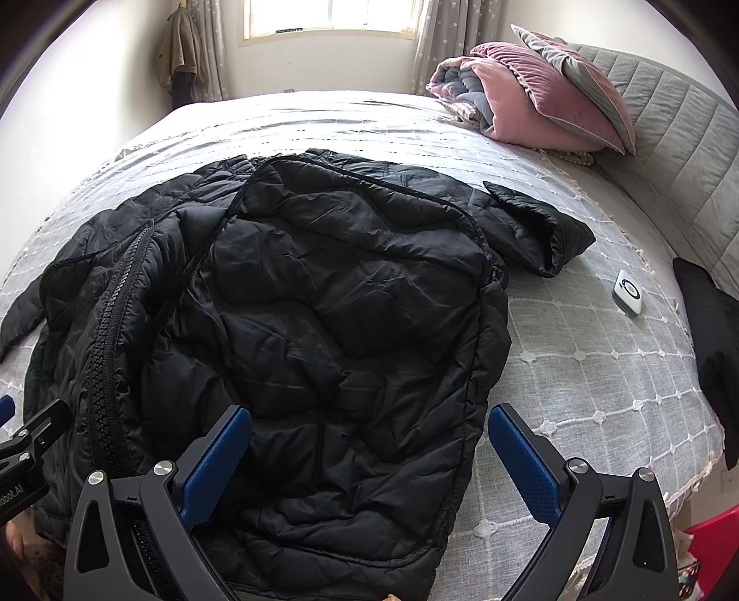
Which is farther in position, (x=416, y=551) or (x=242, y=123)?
(x=242, y=123)

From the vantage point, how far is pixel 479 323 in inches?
8.14

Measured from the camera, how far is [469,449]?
17.8cm

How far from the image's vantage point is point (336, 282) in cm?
21.6

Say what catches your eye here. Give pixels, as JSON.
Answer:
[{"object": "round button", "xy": [630, 291]}, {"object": "chunky black zipper", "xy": [115, 323]}, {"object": "bright window", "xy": [333, 18]}, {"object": "grey padded headboard", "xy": [683, 153]}]

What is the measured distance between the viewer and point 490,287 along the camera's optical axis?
21.0 cm

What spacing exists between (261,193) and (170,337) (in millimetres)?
142

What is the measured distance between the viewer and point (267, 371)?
0.185 m

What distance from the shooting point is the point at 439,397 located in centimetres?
20.1

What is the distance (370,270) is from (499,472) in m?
0.207

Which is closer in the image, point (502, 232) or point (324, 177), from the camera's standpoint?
point (324, 177)

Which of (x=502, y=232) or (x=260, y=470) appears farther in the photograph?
(x=502, y=232)

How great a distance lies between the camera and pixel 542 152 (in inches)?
28.21

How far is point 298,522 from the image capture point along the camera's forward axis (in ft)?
0.497

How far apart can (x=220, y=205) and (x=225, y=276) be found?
186 millimetres

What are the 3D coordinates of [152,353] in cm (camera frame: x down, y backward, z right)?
(1.8, -14.6, -14.0)

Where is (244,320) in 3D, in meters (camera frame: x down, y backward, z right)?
(-0.004, -0.190, -0.089)

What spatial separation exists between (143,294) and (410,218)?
0.678ft
